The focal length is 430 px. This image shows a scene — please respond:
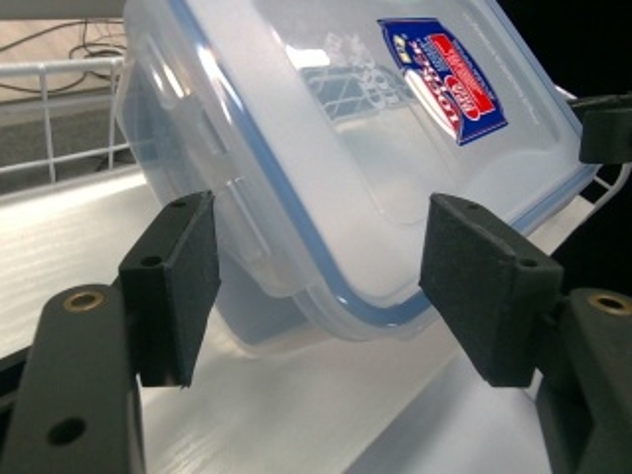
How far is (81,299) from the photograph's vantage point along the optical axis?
7.5 cm

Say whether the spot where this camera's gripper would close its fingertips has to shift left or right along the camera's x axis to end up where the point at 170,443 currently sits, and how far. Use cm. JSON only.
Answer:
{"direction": "left", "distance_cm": 10.4}

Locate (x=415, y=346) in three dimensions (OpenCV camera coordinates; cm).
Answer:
(9.7, 10.7, 42.4)

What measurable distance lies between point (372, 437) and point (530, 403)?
190 millimetres

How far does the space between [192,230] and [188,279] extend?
0.037 ft

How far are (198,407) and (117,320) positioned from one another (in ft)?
0.898

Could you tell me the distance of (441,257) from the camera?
0.106 m

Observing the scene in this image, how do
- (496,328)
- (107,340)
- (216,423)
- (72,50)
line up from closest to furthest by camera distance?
(107,340) < (496,328) < (216,423) < (72,50)

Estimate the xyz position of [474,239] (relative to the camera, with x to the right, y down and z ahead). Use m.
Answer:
(0.033, 0.001, 0.092)

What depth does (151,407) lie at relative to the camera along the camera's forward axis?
0.986ft

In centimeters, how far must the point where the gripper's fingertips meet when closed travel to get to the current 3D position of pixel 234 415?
25.2

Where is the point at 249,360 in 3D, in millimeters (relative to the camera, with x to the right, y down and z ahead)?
(-55, 102, 352)

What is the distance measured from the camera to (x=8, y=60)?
1531 millimetres

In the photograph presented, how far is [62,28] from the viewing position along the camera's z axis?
5.877 ft

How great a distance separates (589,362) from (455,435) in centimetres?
36.8

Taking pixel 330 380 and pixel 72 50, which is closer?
pixel 330 380

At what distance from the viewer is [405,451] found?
36.1 centimetres

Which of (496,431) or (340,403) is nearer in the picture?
(340,403)

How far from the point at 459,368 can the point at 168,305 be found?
420mm

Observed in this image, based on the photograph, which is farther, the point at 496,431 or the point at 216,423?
the point at 496,431

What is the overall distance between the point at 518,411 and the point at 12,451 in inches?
18.69

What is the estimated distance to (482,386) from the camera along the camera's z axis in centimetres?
43.8

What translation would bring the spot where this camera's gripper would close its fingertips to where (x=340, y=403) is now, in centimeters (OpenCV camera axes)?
(1.6, 13.5, 24.2)

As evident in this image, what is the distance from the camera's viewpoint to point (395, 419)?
37.9 cm

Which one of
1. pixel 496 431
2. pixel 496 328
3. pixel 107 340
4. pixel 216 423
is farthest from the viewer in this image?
pixel 496 431

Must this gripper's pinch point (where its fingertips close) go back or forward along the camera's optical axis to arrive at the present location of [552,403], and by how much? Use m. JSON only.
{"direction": "back", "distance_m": 0.034}

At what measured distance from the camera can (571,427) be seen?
74mm
